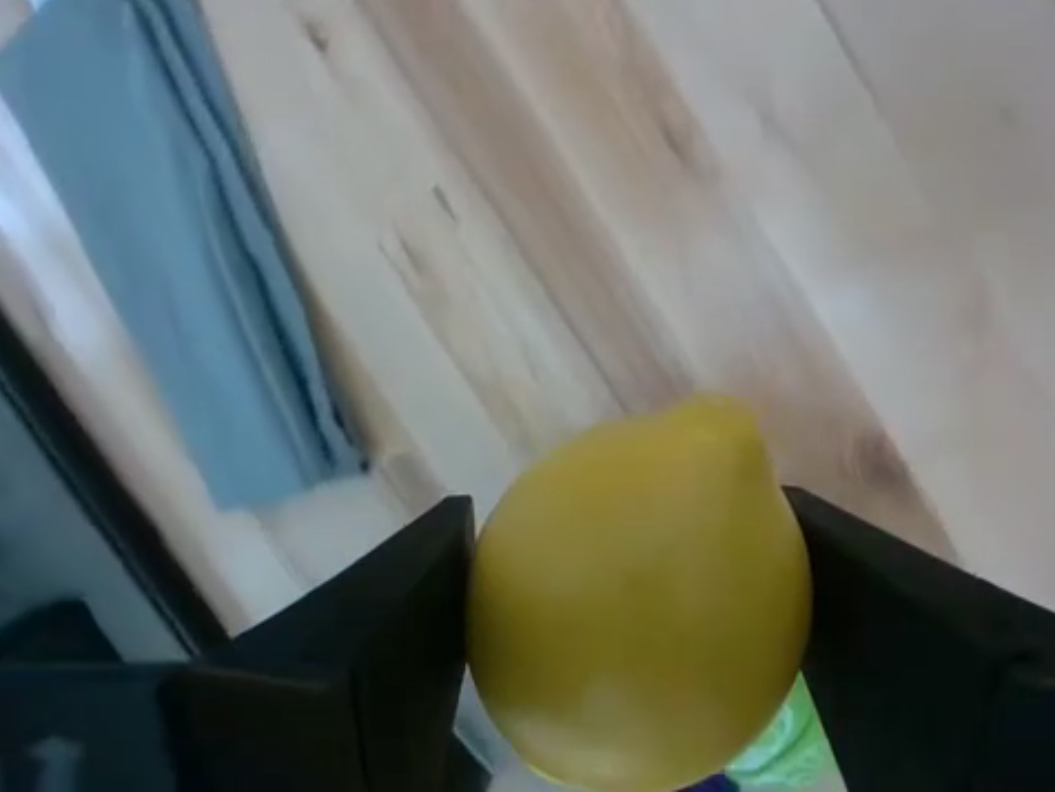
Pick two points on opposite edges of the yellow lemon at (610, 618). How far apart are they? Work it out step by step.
True size ≈ 4.3 cm
Opposite edges: (475, 675), (801, 540)
Apparent size = √((801 - 475)² + (675 - 540)²) = 353 px
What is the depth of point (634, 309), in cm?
25.4
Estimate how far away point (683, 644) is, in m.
0.078
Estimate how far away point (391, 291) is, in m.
0.298
